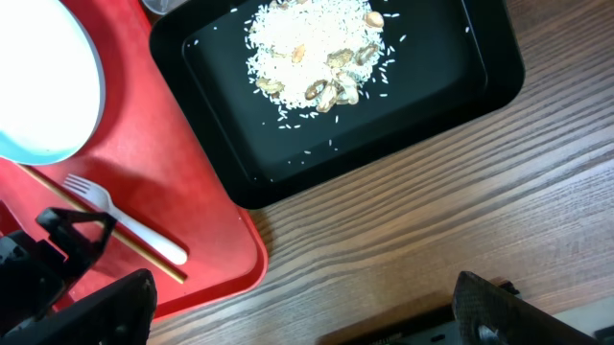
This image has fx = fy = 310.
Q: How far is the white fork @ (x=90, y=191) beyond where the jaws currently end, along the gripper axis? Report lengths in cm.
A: About 23.6 cm along the axis.
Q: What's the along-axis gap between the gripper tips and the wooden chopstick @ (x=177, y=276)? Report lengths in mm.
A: Estimated 213 mm.
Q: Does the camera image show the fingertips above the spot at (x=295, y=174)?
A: No.
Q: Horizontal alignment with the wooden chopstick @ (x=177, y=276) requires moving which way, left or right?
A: The answer is left.
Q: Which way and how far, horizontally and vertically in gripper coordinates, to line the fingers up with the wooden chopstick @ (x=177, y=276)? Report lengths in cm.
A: You'd move 15.3 cm to the left and 19.7 cm down.
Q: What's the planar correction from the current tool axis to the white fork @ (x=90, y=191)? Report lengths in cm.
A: In the gripper frame, pointing the fingers straight at the white fork @ (x=90, y=191) calls for a shift of 24.4 cm to the left and 9.4 cm down.
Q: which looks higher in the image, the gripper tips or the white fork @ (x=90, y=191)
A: In the image, the white fork @ (x=90, y=191) appears higher than the gripper tips.
